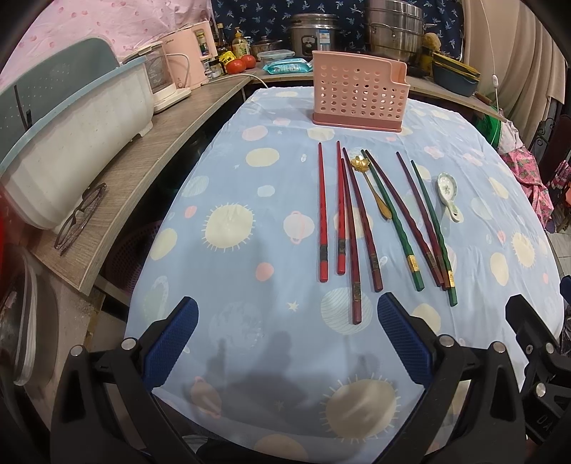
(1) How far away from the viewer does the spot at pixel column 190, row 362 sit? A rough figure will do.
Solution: approximately 17 centimetres
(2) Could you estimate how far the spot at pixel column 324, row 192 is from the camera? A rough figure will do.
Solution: approximately 28 centimetres
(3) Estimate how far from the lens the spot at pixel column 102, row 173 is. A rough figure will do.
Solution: approximately 31 centimetres
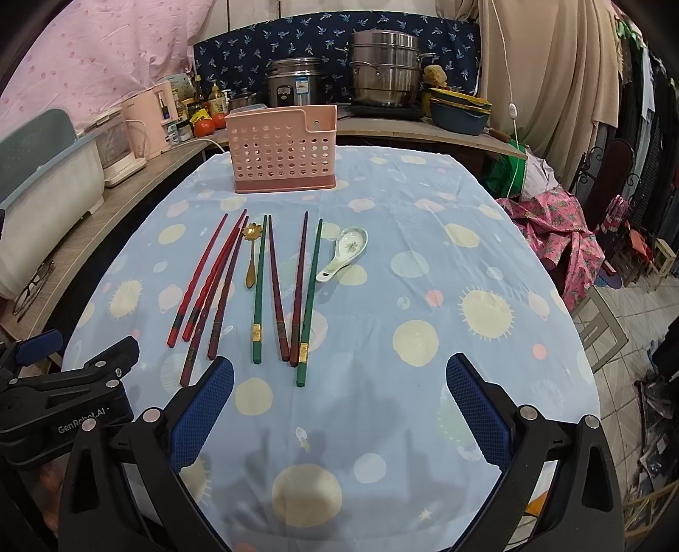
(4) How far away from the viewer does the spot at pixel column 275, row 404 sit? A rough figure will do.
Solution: approximately 20 centimetres
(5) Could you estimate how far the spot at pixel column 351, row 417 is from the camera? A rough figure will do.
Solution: approximately 19 centimetres
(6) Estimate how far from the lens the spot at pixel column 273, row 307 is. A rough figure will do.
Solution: approximately 26 centimetres
